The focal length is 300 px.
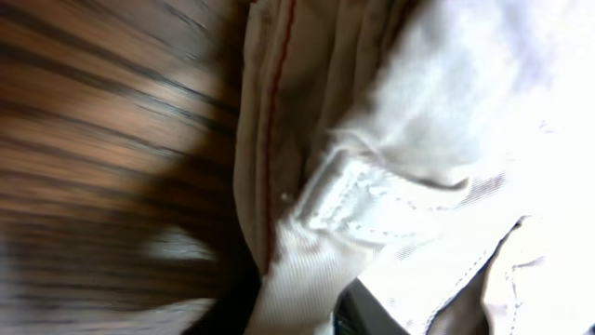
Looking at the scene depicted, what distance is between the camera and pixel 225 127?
0.071m

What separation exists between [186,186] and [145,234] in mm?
15

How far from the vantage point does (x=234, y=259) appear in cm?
8.7

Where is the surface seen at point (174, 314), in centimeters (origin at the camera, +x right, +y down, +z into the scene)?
(-3.5, 4.1, 8.4)

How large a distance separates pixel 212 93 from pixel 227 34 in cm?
1.3

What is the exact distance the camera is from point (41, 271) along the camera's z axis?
0.209 ft

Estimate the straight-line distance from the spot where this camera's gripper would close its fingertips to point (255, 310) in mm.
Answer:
32

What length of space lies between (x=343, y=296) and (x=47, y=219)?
0.065 meters

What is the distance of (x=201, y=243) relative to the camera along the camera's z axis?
0.263ft

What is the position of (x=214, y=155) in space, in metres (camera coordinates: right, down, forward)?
(-0.020, -0.003, 0.073)

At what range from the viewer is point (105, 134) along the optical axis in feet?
0.197

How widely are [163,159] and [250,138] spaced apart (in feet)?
0.067

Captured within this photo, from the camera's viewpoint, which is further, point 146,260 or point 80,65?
point 146,260

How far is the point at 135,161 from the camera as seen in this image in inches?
2.55

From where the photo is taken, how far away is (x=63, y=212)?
6.2 centimetres

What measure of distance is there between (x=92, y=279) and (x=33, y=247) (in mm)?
14

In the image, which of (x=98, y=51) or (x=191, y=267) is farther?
(x=191, y=267)

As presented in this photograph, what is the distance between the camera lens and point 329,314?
0.070m

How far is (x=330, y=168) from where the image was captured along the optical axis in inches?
2.86

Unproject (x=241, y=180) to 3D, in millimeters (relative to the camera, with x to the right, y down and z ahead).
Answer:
(-15, 3, 77)

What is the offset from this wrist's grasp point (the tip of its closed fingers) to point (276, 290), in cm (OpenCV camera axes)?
(-0.4, -0.7, -3.0)

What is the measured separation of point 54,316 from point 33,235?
22 millimetres
